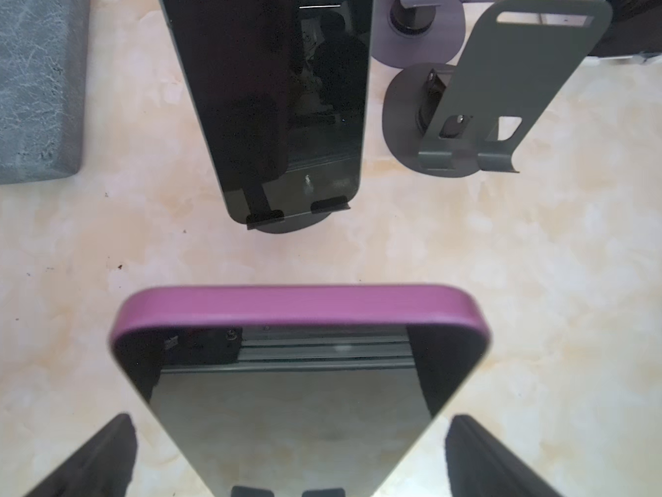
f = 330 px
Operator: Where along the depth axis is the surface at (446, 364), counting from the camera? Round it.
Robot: 7cm
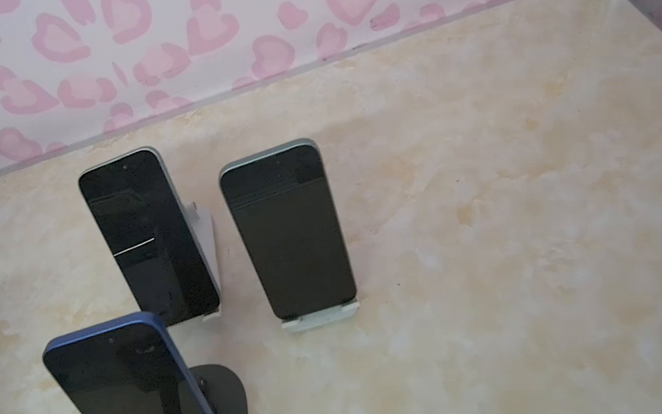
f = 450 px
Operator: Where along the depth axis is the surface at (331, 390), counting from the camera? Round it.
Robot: 36cm
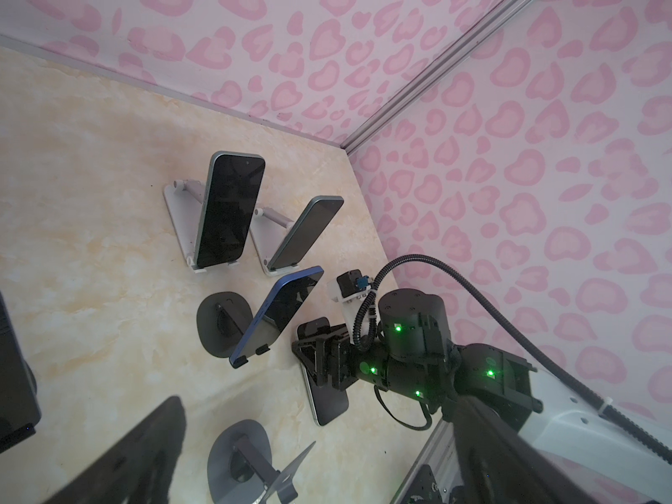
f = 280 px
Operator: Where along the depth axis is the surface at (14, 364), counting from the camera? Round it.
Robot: 16cm
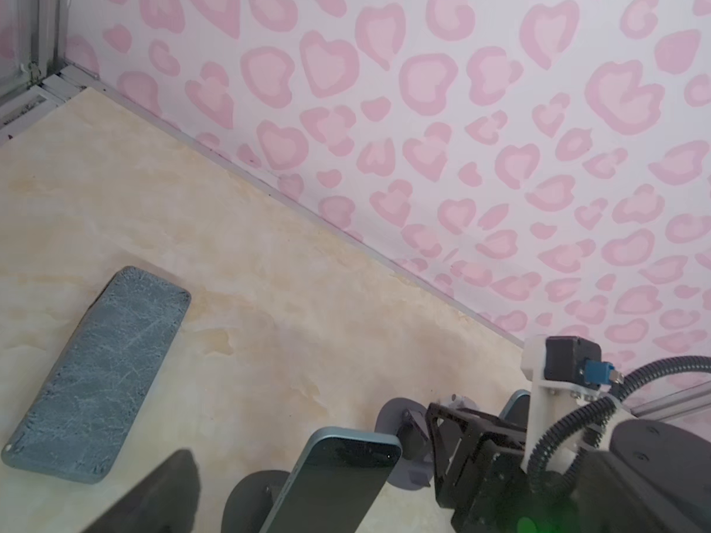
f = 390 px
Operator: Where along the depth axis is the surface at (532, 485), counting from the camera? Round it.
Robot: 25cm
